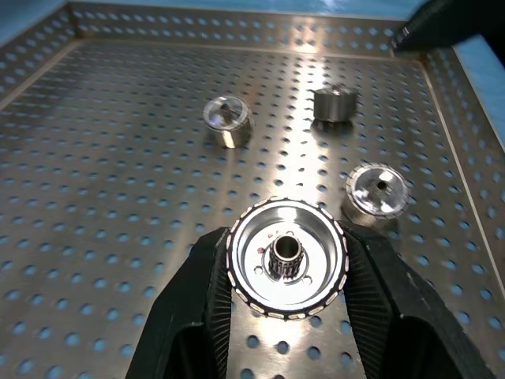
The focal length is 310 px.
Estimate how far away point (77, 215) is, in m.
0.212
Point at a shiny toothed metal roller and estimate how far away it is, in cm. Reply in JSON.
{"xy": [335, 102], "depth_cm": 24.3}
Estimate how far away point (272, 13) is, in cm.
31.4
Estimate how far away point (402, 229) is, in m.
0.202
